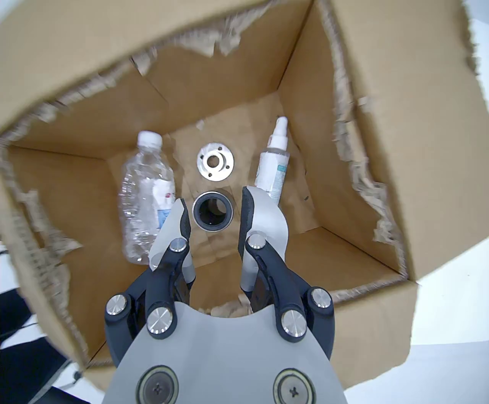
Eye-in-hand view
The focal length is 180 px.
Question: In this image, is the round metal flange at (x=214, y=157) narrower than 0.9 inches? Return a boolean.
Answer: False

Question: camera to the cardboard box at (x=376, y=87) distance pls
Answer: 4.8 inches.

